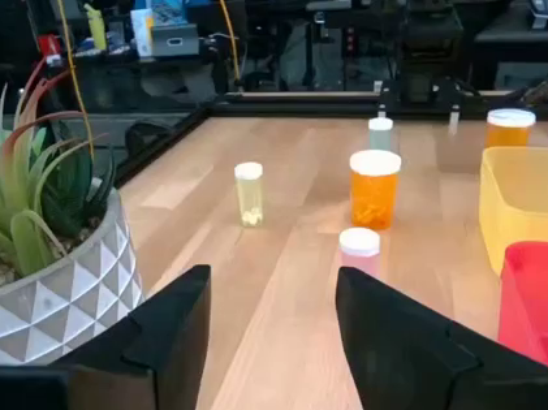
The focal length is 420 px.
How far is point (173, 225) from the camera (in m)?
0.456
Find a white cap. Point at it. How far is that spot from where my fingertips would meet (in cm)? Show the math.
Where the fingertips would meet: pixel (277, 289), depth ~ 11.0 cm
White cap: pixel (359, 241), depth ~ 28.7 cm
Forward = object depth - fingertip depth = 28.7 - 11.0 = 17.7 cm
Right of the fingertips ~ 7.3 cm
Down from the fingertips ~ -0.2 cm
Total distance = sqrt(forward**2 + right**2 + down**2) = sqrt(17.7**2 + 7.3**2 + (-0.2)**2) = 19.1 cm
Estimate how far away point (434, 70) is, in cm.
63.8
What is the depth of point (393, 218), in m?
0.425
